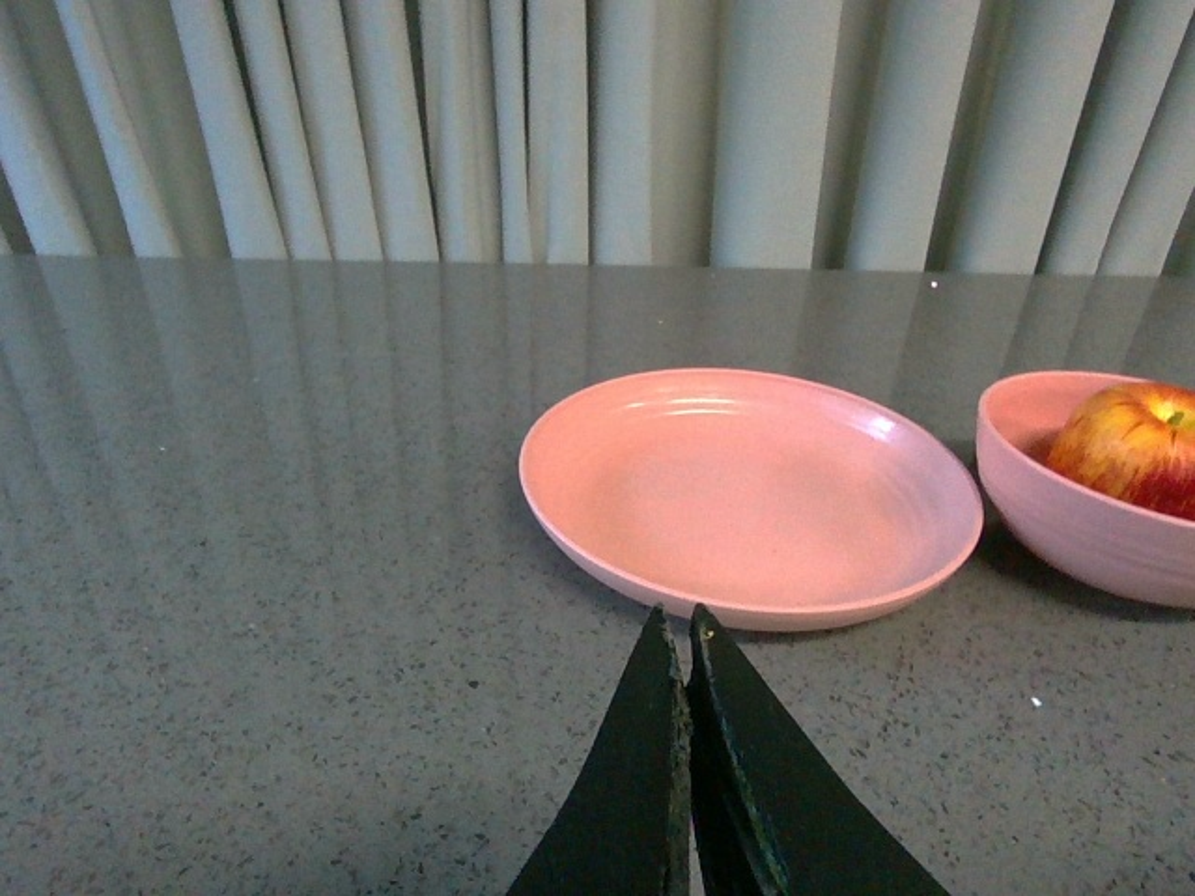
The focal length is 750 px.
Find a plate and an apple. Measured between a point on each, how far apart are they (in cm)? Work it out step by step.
Plate: pixel (770, 499), depth ≈ 34.3 cm
Apple: pixel (1126, 443), depth ≈ 28.5 cm
Difference across the image ≈ 12.8 cm
Depth difference = 34.3 − 28.5 = 5.8 cm
Total distance = √(difference across the image² + depth difference²) = √(12.8² + 5.8²) = 14.1 cm
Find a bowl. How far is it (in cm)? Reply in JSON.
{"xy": [1130, 551], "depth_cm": 25.2}
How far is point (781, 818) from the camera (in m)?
0.064
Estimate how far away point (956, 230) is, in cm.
70.7
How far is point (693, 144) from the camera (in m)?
0.674
